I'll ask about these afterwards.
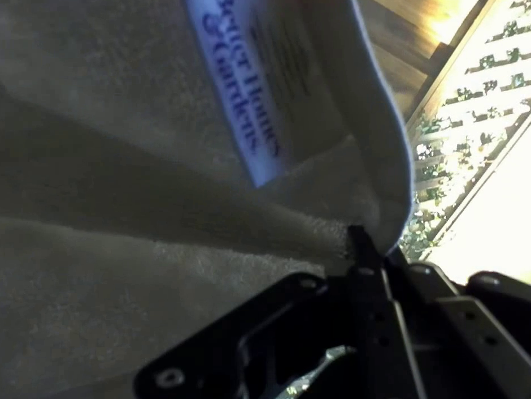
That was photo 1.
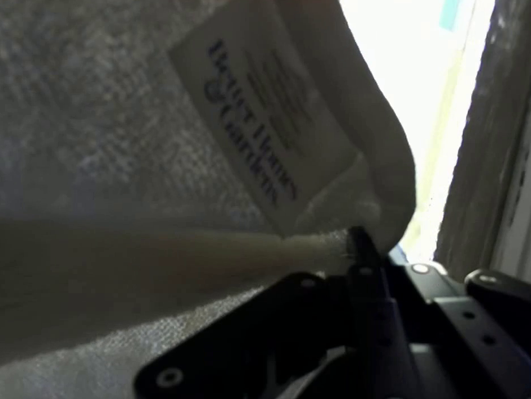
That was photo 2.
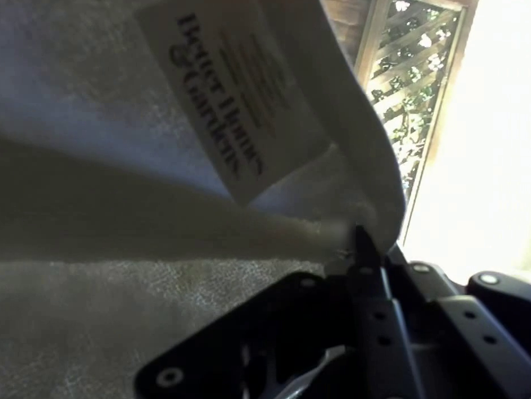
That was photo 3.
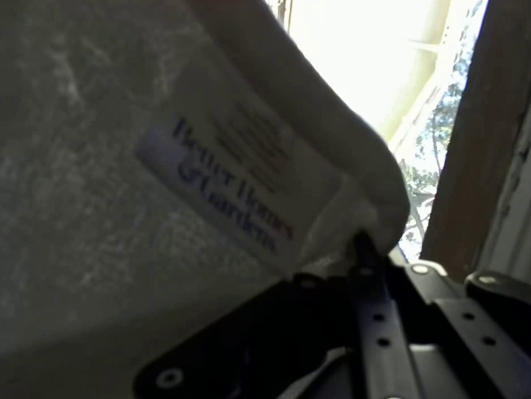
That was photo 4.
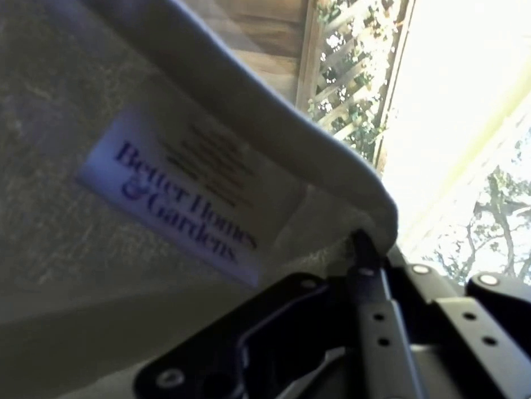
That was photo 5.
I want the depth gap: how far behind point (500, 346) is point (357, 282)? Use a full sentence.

The distance from the camera to point (357, 282) exceeds that to point (500, 346) by 1.4in.

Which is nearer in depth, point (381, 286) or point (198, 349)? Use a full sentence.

Of point (381, 286) and point (198, 349), the camera is closer to point (198, 349).

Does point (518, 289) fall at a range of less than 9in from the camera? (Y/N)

Y

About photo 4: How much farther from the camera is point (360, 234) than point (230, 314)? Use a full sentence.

From the camera, point (360, 234) is more distant than point (230, 314) by 1.9in.

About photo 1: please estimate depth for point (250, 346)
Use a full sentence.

The camera sees point (250, 346) at a depth of 3.8in.

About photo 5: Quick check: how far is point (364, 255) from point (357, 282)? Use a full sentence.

Measured in 3D, the distance from point (364, 255) to point (357, 282) is 0.8in.

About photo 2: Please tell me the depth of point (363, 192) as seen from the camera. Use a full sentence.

From the look of it, point (363, 192) is 6.0in from the camera.

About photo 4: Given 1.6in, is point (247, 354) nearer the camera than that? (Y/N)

N

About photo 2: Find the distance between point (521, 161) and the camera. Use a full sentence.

Point (521, 161) sits 7.0in from the camera.

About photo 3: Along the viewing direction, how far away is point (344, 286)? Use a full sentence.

Relative to the camera, point (344, 286) sits at a depth of 4.9in.

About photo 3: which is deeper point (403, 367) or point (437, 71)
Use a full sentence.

Of the two, point (403, 367) and point (437, 71), the farther is point (437, 71).

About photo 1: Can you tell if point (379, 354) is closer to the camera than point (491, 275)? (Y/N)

Y

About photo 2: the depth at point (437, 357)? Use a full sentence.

Point (437, 357) has a depth from the camera of 3.6in.

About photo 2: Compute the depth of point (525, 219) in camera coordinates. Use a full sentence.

The range from the camera to point (525, 219) is 6.9in.

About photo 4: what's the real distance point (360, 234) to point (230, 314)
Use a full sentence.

Point (360, 234) and point (230, 314) are 2.6in apart.

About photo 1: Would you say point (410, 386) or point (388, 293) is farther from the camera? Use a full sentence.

Of point (410, 386) and point (388, 293), the one sitting further away is point (388, 293).

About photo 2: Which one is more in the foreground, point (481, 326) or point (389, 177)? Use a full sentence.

Of point (481, 326) and point (389, 177), the shallower in depth is point (481, 326).

